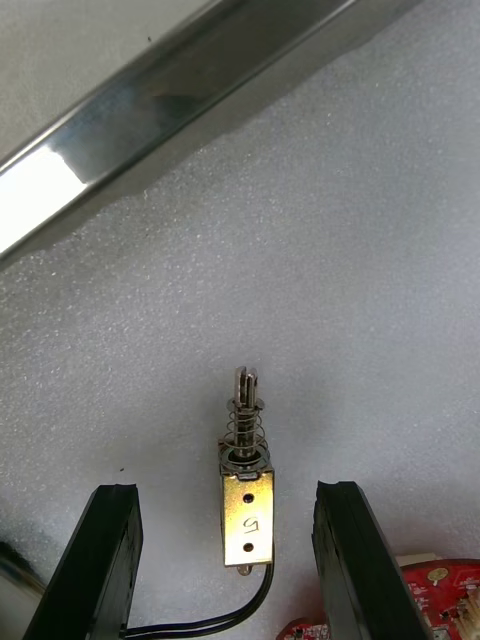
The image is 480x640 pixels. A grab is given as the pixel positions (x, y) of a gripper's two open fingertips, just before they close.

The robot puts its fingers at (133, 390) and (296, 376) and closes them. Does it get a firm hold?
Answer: No

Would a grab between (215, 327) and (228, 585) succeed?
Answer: Yes

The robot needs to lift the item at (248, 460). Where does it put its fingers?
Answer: [[178, 461], [304, 453]]

